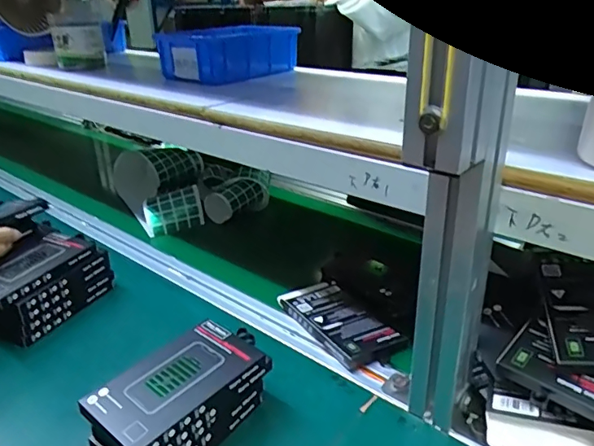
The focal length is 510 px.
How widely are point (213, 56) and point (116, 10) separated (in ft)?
1.684

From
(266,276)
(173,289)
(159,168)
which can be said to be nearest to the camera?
(173,289)

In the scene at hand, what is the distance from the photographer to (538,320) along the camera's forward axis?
0.425 m

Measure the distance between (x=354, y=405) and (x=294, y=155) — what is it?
1.026m

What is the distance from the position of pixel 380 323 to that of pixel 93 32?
0.651 meters

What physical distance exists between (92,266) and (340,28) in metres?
0.683

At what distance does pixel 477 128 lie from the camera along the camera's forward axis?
0.313 meters

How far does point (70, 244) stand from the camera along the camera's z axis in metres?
0.630

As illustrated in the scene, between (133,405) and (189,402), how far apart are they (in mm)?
44

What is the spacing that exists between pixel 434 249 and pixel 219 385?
0.203m

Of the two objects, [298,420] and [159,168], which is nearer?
[298,420]

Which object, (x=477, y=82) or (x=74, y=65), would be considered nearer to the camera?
(x=477, y=82)

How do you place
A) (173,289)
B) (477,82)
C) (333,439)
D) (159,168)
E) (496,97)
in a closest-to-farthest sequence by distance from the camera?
(477,82) < (496,97) < (333,439) < (173,289) < (159,168)

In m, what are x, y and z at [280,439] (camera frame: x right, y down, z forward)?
(-0.015, 0.188, 0.442)

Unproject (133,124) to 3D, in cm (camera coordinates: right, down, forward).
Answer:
(-44.1, -26.4, 136.3)

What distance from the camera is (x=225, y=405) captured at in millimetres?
424

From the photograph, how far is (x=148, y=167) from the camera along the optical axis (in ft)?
3.159

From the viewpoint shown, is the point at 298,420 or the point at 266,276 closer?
the point at 298,420

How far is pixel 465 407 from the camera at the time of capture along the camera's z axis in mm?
435

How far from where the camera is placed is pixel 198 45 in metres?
0.684

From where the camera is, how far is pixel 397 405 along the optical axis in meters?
0.469

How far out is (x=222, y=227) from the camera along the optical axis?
820mm

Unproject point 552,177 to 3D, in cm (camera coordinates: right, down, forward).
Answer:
(17.9, -3.2, 35.6)
